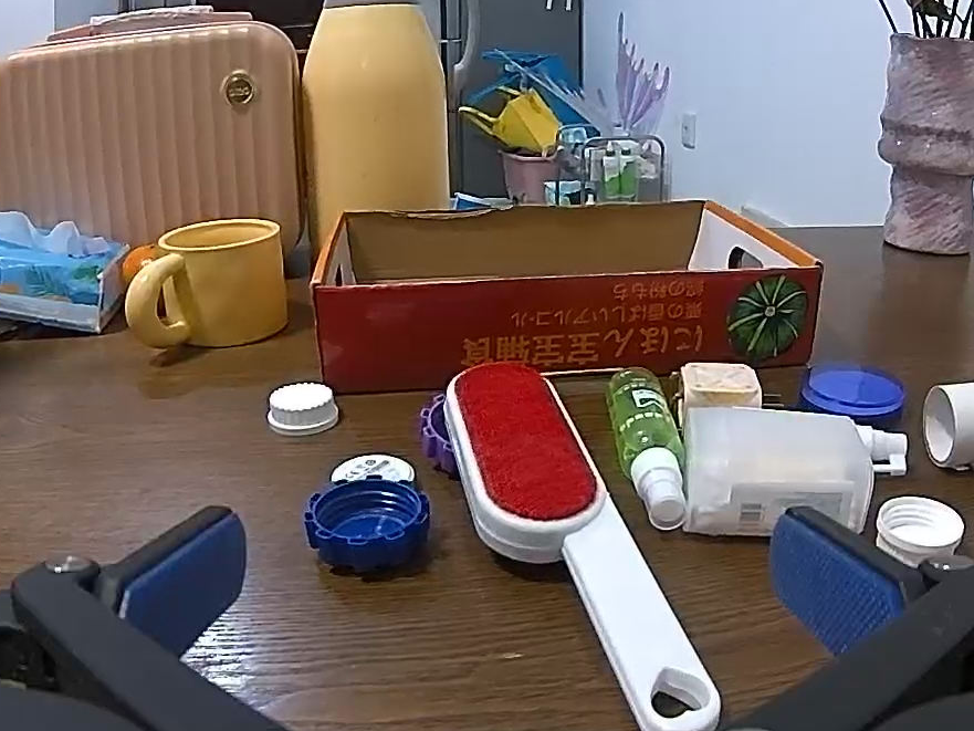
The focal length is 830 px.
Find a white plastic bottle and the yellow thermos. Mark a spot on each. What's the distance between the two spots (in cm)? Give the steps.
White plastic bottle: pixel (775, 469), depth: about 33.8 cm
Yellow thermos: pixel (377, 104), depth: about 72.0 cm
Gap in the image plane: about 34.4 cm
Depth gap = 72.0 - 33.8 = 38.2 cm
Distance = sqrt(gap in the image plane^2 + depth gap^2) = sqrt(34.4^2 + 38.2^2) = 51.4 cm
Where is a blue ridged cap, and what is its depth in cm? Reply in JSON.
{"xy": [368, 524], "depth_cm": 35.7}
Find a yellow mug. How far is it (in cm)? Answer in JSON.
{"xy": [217, 281], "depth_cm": 57.0}
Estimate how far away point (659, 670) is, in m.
0.252
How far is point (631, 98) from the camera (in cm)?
266.1
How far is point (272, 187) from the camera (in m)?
0.721
